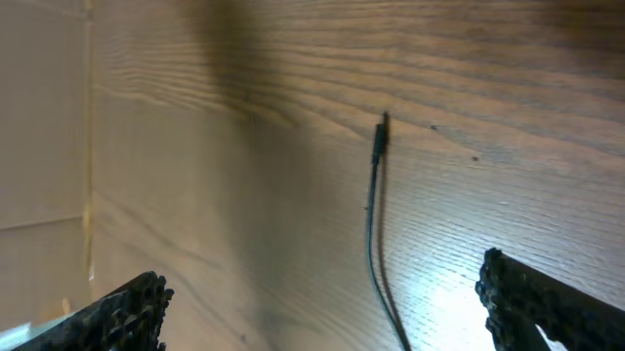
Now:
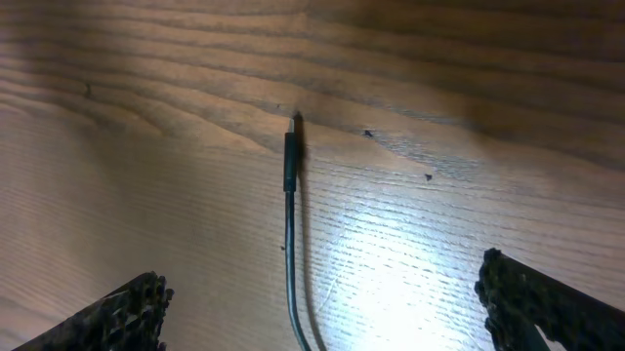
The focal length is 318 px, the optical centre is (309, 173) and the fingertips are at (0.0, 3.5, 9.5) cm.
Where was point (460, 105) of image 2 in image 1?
[500, 108]
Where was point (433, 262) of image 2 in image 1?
[475, 223]
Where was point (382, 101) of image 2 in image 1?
[445, 105]
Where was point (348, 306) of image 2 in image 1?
[409, 255]
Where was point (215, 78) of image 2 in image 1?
[332, 89]
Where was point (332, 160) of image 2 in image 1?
[407, 145]
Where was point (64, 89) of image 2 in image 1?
[233, 95]
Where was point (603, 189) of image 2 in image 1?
[608, 171]
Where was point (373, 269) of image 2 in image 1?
[430, 227]
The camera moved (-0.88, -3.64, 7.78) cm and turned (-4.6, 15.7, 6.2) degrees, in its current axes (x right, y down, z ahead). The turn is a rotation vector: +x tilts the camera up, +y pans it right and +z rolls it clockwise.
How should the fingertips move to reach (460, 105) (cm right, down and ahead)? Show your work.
In image 1: (500, 108)
Lens distortion: small
With the camera's turn undone = (500, 108) rotated by (4.6, -15.7, -6.2) degrees = (390, 75)
Parallax in x = 390 - 460 = -70 px
Pixels from centre = 390 - 309 = 81 px
Depth = (focal length * move right - pixels from centre * move ahead) / parallax = (318 * (-0.88) - 81 * 7.78) / (-70) = (-279.84 - 630.18) / (-70) = -910.02 / (-70) = 13.0 cm
Right of the camera = (x - centre x) * depth / focal length = (460 - 309) * 13.0 / 318 = 6.2 cm
Down from the camera = (y - centre y) * depth / focal length = (105 - 173) * 13.0 / 318 = -2.8 cm
From the fingertips = (right, down, depth) - fingertips = (6.2, -2.8, 13.0) - (0.0, 3.5, 9.5) = (6.2, -6.3, 3.5) cm
Would the fingertips close on that exact spot? no
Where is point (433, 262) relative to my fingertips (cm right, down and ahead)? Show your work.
In image 1: (475, 223)
Lens distortion: small
With the camera's turn undone = (475, 223) rotated by (4.6, -15.7, -6.2) degrees = (378, 182)
Parallax in y = 182 - 262 = -80 px
Pixels from centre = 182 - 173 = 9 px
Depth = (focal length * move down - pixels from centre * move ahead) / parallax = (318 * (-3.64) - 9 * 7.78) / (-80) = (-1157.52 - 70.02) / (-80) = -1227.54 / (-80) = 15.3 cm
Right of the camera = (x - centre x) * depth / focal length = (433 - 309) * 15.3 / 318 = 6.0 cm
Down from the camera = (y - centre y) * depth / focal length = (262 - 173) * 15.3 / 318 = 4.3 cm
From the fingertips = (right, down, depth) - fingertips = (6.0, 4.3, 15.3) - (0.0, 3.5, 9.5) = (6.0, 0.8, 5.8) cm
Would the fingertips close on that exact spot? no
